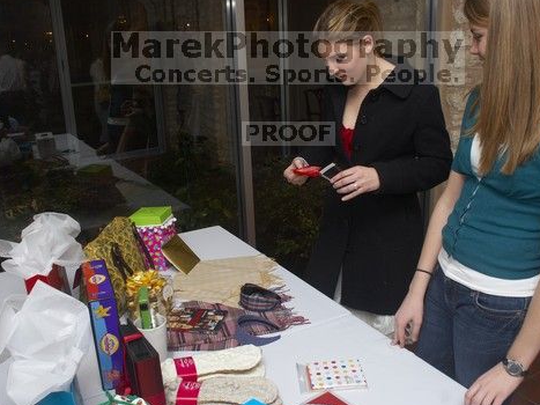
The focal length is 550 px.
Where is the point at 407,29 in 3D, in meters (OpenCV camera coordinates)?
(0.92, -1.15, 3.67)

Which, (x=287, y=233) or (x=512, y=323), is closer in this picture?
(x=512, y=323)

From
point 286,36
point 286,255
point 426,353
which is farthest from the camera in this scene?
point 286,36

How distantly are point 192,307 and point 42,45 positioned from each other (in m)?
1.82

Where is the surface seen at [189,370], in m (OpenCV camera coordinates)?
(-0.18, 0.37, 1.23)

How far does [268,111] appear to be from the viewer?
430 centimetres

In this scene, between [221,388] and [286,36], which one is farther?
[286,36]

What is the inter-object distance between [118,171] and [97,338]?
6.93ft

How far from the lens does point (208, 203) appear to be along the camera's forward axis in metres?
3.48

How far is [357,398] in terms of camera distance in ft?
3.91

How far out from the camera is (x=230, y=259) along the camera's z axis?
202 centimetres

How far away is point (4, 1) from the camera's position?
2.63 meters

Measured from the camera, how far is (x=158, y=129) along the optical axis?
3.34m

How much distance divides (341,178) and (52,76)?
182 cm

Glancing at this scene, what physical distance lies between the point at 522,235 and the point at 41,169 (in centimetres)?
245

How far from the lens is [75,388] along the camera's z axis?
1.16m

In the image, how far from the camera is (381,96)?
187 cm

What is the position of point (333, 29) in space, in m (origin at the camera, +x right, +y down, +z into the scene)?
(0.20, -0.55, 1.74)

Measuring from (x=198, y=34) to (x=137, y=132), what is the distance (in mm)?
673

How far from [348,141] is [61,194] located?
1762 mm

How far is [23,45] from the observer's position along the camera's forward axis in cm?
271

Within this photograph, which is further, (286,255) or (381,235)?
(286,255)

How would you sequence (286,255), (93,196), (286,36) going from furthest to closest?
(286,36) > (286,255) > (93,196)
